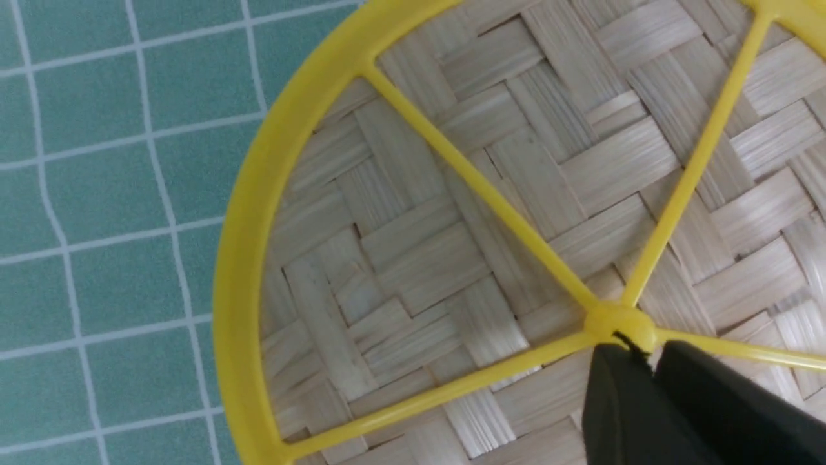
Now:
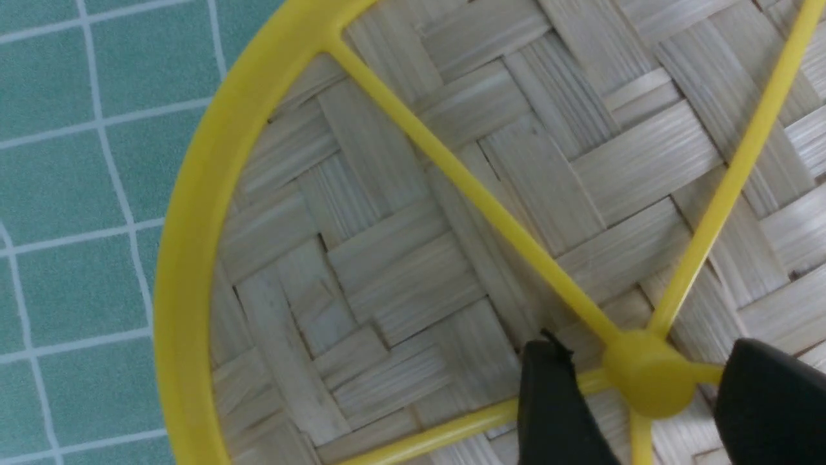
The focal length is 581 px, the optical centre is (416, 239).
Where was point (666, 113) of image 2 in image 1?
[635, 127]
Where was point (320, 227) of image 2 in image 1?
[355, 218]
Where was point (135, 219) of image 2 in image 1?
[177, 222]
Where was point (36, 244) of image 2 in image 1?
[88, 243]
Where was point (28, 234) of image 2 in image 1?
[80, 234]
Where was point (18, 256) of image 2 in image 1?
[71, 253]
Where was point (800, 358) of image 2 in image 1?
[744, 324]
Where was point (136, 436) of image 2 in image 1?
[172, 417]
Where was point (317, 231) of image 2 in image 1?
[353, 221]
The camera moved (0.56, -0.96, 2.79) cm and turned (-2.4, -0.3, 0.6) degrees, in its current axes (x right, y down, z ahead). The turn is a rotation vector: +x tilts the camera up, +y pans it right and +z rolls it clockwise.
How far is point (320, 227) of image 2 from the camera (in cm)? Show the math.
Match in image 1: (355, 218)
Lens distortion: small
Without the rotation = (355, 218) rotated by (2.4, 0.3, -0.6) degrees = (358, 194)
Disparity in x = 358 − 320 = 38 px
Pixels from centre = 358 − 416 = -58 px
Depth = (focal length × move right − pixels from centre × move ahead) / disparity = (581 × 0.56 − (-58) × 2.79) / 38 = (325.36 − (-161.82)) / 38 = 487.18 / 38 = 12.8 cm
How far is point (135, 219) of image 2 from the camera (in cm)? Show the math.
Match in image 1: (177, 222)
Lens distortion: small
Without the rotation = (177, 222) rotated by (2.4, 0.3, -0.6) degrees = (180, 200)
Disparity in x = 180 − 135 = 45 px
Pixels from centre = 180 − 416 = -236 px
Depth = (focal length × move right − pixels from centre × move ahead) / disparity = (581 × 0.56 − (-236) × 2.79) / 45 = (325.36 − (-658.44)) / 45 = 983.8 / 45 = 21.9 cm
